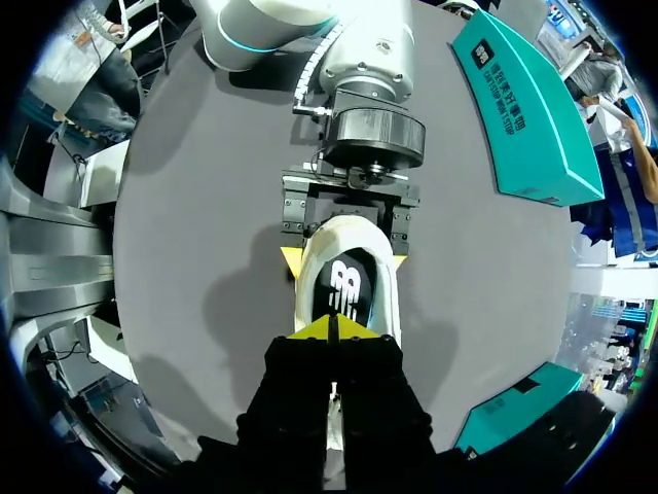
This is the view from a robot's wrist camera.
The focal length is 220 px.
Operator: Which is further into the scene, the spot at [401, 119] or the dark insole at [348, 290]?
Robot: The dark insole at [348, 290].
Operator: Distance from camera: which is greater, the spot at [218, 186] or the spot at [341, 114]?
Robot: The spot at [218, 186].
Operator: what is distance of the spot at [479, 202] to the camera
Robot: 26.8cm.
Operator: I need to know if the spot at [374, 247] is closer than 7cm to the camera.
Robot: No.
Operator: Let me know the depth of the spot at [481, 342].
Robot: 25.7cm.
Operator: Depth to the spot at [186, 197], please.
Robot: 23.3cm.
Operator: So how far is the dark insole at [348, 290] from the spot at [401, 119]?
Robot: 15.4cm.
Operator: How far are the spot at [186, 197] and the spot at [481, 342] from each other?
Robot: 47.9cm.
